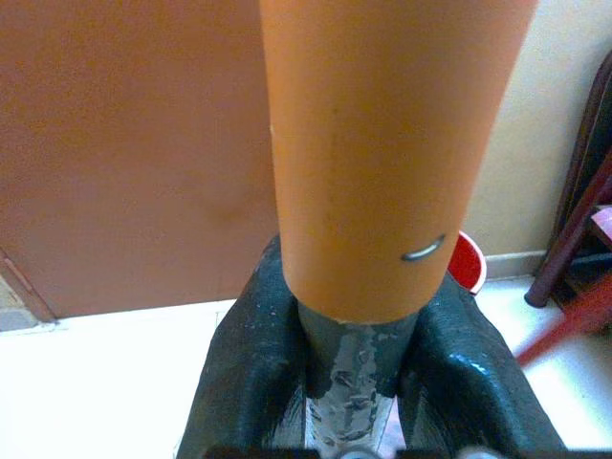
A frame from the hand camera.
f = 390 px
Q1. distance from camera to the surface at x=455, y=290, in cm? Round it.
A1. 7 cm

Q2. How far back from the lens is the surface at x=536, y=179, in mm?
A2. 857 mm

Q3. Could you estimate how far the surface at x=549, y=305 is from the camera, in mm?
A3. 955 mm

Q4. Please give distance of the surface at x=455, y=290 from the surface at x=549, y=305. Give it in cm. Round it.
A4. 107 cm

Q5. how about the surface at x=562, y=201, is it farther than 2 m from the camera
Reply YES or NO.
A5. NO

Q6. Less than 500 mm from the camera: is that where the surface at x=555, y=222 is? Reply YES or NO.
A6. NO

